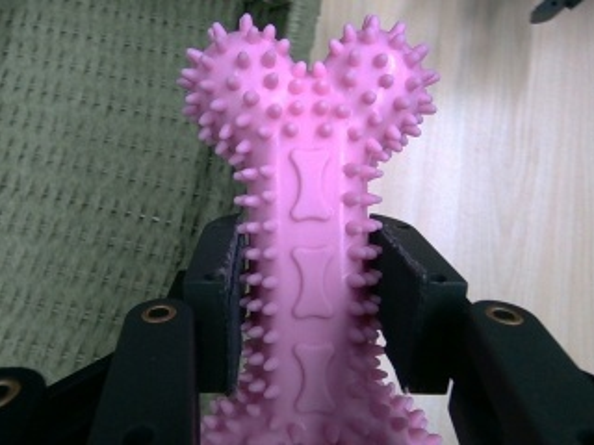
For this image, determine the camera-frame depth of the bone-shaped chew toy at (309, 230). 0.074 m
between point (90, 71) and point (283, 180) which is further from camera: point (90, 71)
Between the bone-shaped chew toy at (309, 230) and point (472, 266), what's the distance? 0.255 m
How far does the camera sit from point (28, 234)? 0.271 m
